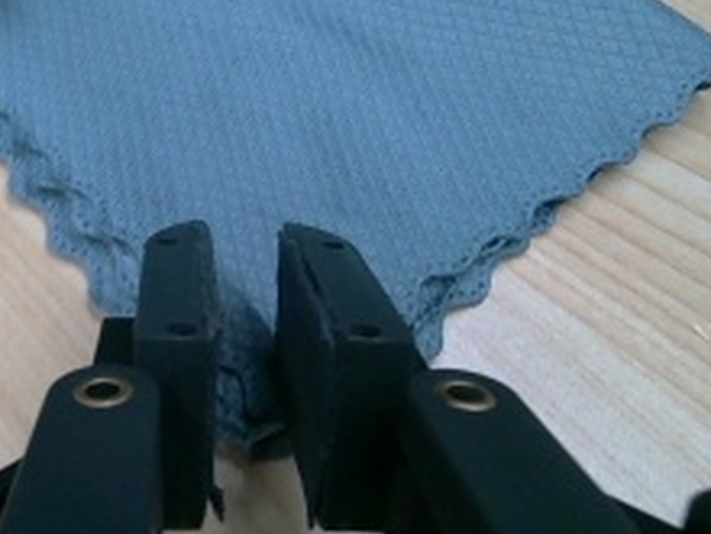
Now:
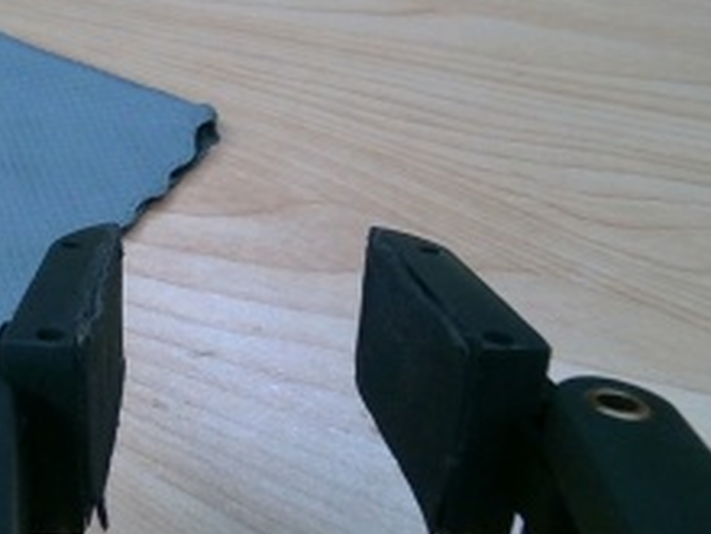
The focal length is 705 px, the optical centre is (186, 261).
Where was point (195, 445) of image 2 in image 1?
out of view
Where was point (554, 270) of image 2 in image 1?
out of view
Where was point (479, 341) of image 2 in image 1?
on the gripper
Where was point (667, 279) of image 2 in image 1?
out of view
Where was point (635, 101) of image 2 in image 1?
out of view
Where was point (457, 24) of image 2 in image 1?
out of view
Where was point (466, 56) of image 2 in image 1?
out of view
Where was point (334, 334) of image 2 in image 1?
out of view
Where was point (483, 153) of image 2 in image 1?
out of view
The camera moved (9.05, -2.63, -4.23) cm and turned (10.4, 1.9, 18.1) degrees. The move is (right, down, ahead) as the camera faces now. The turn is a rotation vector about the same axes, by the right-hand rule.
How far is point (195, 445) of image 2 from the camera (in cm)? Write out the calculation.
In image 1: out of view, so can't triangulate
Depth ~ 15.1 cm
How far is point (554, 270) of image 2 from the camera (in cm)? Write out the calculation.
In image 1: out of view, so can't triangulate
Depth ~ 16.4 cm
